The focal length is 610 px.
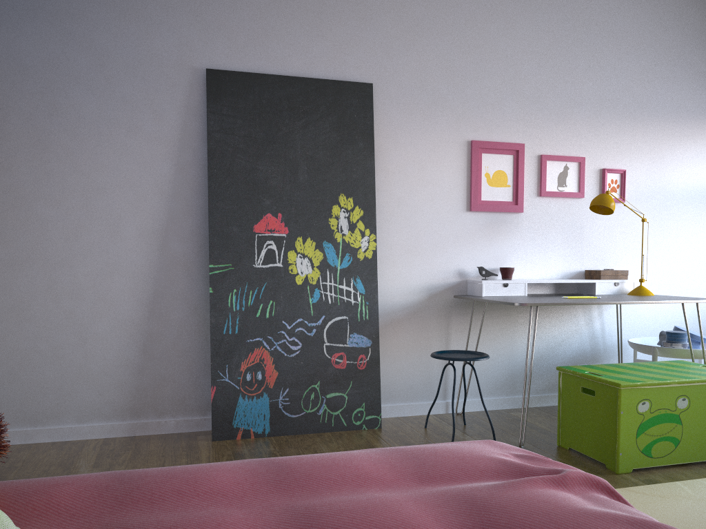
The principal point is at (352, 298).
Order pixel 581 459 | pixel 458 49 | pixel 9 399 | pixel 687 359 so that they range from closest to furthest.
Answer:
pixel 581 459, pixel 9 399, pixel 458 49, pixel 687 359

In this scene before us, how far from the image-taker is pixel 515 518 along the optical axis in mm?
1161

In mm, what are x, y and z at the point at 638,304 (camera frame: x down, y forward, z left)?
(47, 4256, -1992)

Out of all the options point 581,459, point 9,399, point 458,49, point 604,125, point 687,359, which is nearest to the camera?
point 581,459

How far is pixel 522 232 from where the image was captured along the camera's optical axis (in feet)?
13.0

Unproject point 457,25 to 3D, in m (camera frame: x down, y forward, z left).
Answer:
(-1.68, 3.76, -0.64)

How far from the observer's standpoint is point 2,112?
10.2 feet

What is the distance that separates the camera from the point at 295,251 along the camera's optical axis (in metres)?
3.43

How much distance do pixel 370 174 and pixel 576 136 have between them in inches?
58.8

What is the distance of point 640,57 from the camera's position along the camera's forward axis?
415cm

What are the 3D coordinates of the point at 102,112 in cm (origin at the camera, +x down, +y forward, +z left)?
(-98, 323, 132)

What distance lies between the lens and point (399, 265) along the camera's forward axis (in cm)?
374

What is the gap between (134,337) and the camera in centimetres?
333

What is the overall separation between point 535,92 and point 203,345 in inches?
103

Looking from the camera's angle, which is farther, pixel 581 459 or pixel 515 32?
pixel 515 32

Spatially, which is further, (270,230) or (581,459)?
(270,230)

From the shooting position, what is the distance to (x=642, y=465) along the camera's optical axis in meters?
2.79

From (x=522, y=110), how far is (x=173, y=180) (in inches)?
87.5

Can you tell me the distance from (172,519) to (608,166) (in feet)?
12.6

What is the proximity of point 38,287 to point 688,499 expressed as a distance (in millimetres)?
3198

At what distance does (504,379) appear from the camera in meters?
3.99

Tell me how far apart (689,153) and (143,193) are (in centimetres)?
367

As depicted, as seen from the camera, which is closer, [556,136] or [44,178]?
[44,178]
